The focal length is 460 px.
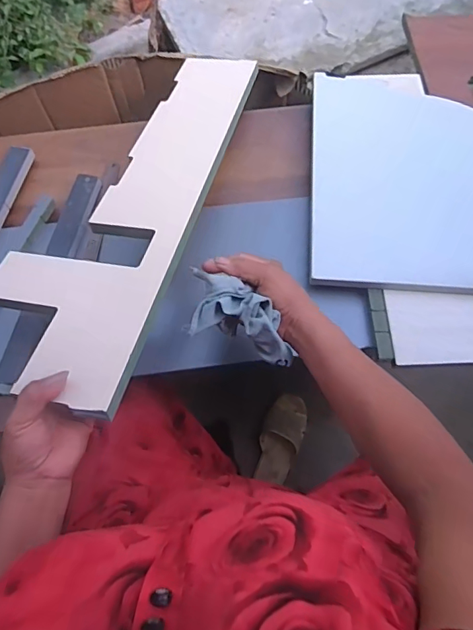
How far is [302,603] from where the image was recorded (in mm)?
235

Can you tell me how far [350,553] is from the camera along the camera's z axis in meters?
0.261

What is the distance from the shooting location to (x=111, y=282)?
0.502m

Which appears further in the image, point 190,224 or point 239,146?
point 239,146

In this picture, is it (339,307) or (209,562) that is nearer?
(209,562)

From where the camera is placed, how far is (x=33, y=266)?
50.0 centimetres

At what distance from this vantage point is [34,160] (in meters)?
0.700

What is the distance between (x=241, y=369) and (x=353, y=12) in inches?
50.79

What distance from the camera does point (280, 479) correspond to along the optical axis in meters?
1.077

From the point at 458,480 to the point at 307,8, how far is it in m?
1.651

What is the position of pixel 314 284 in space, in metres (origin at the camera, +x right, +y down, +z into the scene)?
(0.099, -0.038, 0.589)

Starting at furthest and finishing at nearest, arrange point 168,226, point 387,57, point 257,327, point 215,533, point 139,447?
1. point 387,57
2. point 139,447
3. point 168,226
4. point 257,327
5. point 215,533

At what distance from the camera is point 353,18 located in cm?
151.4

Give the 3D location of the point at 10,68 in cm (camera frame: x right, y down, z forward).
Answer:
(-70.4, -76.8, 143.8)

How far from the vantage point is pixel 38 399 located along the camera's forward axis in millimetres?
393

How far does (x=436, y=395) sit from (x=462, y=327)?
62.2 cm

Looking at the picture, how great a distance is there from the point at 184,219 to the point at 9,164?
33.5cm

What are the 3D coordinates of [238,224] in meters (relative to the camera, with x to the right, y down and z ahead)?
(0.002, -0.136, 0.692)

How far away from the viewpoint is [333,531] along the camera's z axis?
0.277 meters

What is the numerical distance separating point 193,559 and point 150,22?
5.871 feet

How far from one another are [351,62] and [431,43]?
75.9cm

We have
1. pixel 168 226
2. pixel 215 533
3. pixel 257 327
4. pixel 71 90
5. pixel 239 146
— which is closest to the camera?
pixel 215 533

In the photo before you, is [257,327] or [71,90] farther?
[71,90]
